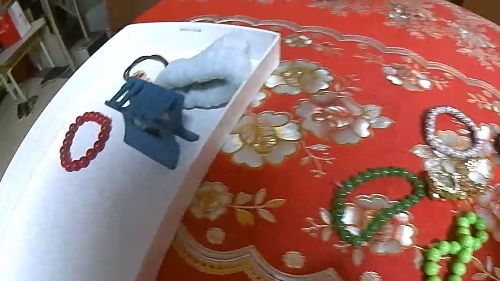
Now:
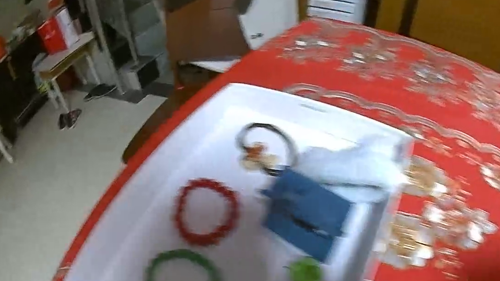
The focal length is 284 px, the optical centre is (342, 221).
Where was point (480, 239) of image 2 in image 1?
[366, 134]
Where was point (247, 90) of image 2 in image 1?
[138, 28]
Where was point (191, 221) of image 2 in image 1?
[72, 151]
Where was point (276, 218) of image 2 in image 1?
[129, 131]
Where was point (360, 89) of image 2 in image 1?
[256, 11]
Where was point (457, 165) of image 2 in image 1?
[350, 65]
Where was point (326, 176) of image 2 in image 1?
[172, 79]
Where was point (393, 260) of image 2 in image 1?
[248, 159]
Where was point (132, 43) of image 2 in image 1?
[81, 21]
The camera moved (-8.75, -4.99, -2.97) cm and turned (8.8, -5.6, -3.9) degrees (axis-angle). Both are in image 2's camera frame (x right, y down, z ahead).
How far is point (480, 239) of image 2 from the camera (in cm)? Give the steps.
Same point in image 1: (366, 134)
Lens distortion: too large to triangulate
Depth by eye ≈ 24.8 cm
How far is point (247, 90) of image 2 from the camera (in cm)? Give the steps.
Same point in image 1: (138, 28)
Lens distortion: too large to triangulate
Depth by eye ≈ 28.0 cm
